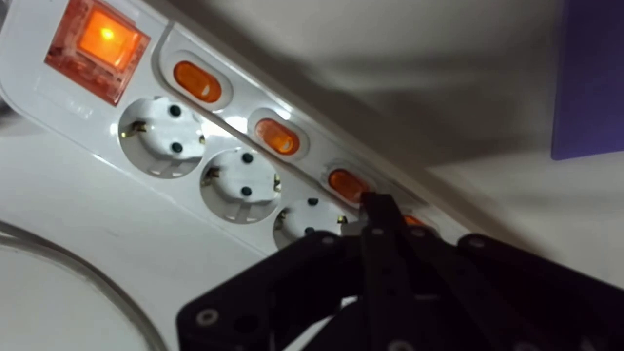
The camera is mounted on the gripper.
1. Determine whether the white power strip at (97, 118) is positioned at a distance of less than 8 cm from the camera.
No.
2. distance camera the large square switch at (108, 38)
15.3 cm.
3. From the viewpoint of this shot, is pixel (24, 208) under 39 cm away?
Yes.
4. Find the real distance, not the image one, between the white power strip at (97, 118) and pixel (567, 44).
23.3 cm.
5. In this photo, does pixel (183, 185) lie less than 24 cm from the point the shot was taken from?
Yes.
